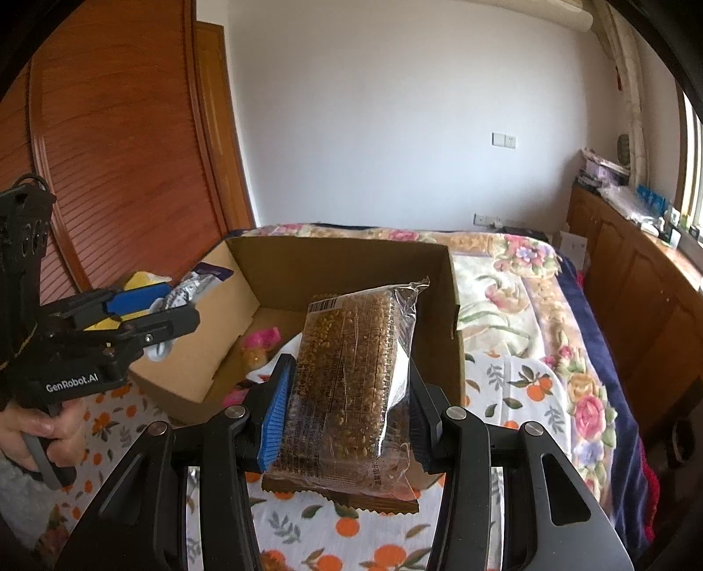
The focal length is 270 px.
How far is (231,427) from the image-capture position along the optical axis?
66 millimetres

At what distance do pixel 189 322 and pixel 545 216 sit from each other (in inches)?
84.69

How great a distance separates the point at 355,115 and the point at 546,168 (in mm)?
1363

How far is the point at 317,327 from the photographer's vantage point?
11.5cm

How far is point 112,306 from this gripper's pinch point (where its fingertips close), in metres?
0.18

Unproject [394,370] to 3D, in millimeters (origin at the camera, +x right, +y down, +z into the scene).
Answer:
(17, 27, 89)

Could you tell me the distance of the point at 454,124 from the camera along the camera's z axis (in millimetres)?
1388

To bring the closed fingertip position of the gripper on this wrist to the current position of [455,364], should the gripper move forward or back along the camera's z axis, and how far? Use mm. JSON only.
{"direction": "forward", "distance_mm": 47}

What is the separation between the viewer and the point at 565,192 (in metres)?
1.35

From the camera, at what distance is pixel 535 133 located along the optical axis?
1216 millimetres

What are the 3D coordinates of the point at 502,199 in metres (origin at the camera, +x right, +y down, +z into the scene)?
(1.107, -0.643, 1.577)

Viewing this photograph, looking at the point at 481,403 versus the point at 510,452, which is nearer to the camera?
the point at 510,452

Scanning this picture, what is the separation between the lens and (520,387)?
257 mm

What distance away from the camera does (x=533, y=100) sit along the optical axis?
1.08m

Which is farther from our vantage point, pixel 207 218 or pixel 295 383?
pixel 207 218

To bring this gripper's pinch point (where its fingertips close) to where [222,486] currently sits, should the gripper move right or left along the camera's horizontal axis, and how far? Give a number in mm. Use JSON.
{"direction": "left", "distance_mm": 29}

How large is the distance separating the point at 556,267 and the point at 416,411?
1138 millimetres

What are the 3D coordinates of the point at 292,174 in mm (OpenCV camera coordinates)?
(-393, -891, 1910)

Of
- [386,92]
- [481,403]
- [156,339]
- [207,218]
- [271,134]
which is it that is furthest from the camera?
[271,134]

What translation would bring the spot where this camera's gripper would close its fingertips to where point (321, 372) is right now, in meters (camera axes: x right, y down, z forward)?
(-0.010, -0.006, -0.030)

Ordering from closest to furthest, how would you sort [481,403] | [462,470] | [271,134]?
1. [462,470]
2. [481,403]
3. [271,134]

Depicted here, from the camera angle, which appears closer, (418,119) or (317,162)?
(418,119)

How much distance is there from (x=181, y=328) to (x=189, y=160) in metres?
1.02

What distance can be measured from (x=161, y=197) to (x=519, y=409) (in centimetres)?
110.3

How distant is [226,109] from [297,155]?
0.70 m

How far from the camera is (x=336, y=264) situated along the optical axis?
0.34 metres

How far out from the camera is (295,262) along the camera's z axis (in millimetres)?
352
